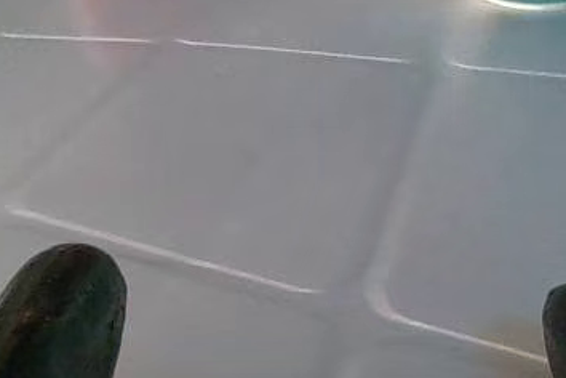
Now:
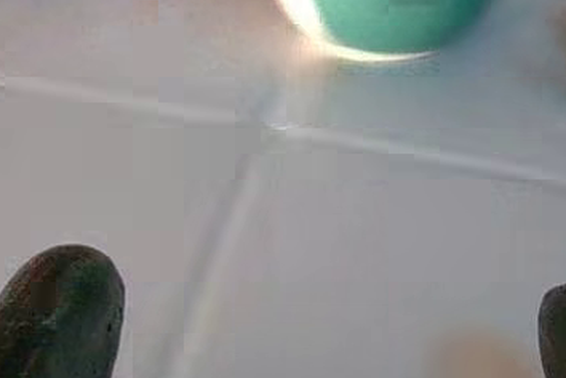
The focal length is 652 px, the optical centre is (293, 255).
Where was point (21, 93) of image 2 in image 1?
[221, 53]
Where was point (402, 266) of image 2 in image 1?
out of view
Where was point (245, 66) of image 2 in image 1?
[414, 23]
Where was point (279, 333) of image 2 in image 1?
[468, 211]
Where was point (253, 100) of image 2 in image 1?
[424, 47]
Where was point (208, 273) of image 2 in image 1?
[401, 171]
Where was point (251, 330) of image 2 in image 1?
[444, 209]
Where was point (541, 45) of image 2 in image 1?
out of view
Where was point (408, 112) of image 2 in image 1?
out of view
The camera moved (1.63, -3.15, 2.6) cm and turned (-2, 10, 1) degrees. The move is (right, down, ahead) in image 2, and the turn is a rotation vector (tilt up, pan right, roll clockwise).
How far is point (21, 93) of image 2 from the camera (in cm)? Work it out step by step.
In image 1: (221, 53)
Lens distortion: small
Corrected for the turn = (221, 53) rotated by (2, -10, -1) degrees = (97, 22)
Disparity in x = 97 - 21 = 76 px
Pixels from centre = 97 - 293 = -196 px
Depth = (focal length * move right - pixels from centre * move ahead) / disparity = (652 * 1.63 - (-196) * 2.6) / 76 = (1062.76 - (-509.6)) / 76 = 1572.36 / 76 = 20.7 cm
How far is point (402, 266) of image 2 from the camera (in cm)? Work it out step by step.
In image 1: out of view, so can't triangulate
Estimated depth: about 14.1 cm
